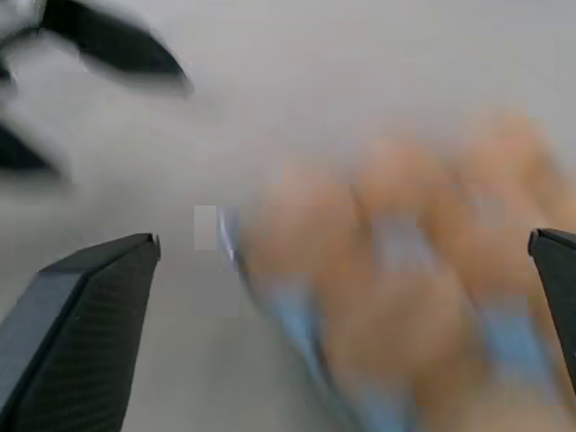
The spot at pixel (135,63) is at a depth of 24.4 centimetres.
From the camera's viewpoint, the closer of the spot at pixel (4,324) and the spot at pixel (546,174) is the spot at pixel (4,324).
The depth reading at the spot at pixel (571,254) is 8.8 centimetres.
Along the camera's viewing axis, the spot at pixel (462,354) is 15.3 centimetres out.
